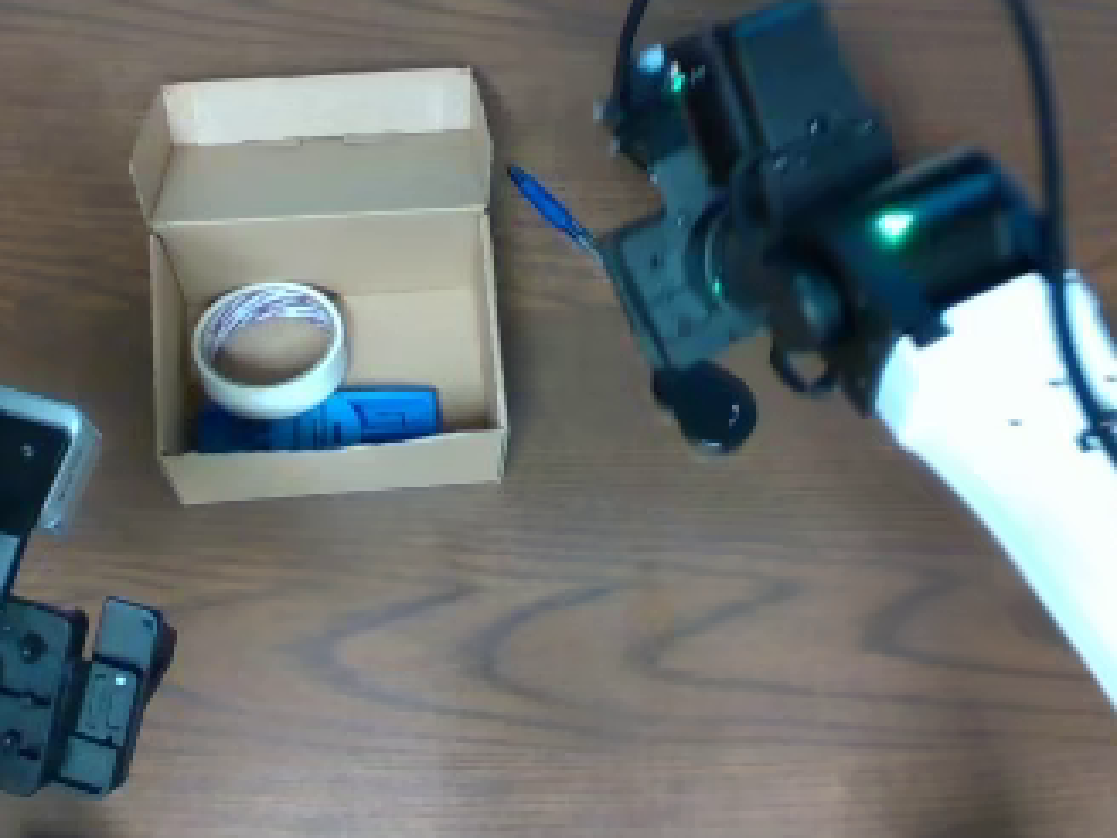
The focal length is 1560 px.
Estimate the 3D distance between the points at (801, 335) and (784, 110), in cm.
8.6
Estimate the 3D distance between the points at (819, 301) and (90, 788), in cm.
30.0
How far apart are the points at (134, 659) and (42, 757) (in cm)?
4.5
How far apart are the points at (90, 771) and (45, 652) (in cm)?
5.0
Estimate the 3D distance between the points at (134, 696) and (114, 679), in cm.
0.9
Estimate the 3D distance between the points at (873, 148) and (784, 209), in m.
0.041
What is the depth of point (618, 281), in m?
0.706
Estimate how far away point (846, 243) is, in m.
0.513
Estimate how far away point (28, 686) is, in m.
0.520
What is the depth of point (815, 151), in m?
0.564
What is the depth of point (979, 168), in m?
0.526
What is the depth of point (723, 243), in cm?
63.8
